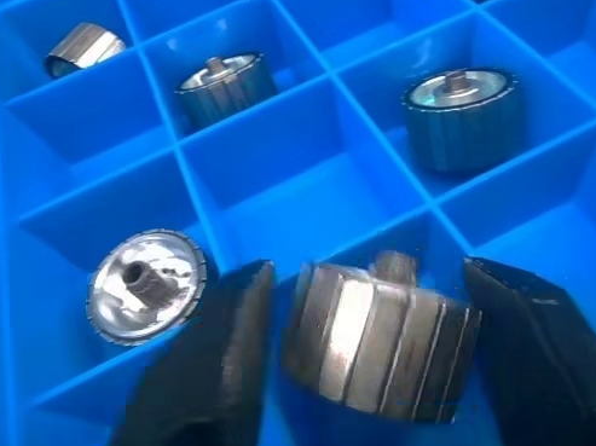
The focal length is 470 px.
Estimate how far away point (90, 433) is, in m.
0.113
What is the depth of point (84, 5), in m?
0.193
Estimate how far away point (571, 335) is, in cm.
7.1
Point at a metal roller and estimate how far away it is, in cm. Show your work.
Position in the image: (231, 85)
Edge pixels: (181, 104), (266, 66)
Span in the image = √((266 - 181)² + (104 - 66)²) = 93 px
True span ≈ 3.3 cm
Depth = focal length · true span / span in the image = 470 · 3.3 / 93 = 16.7 cm
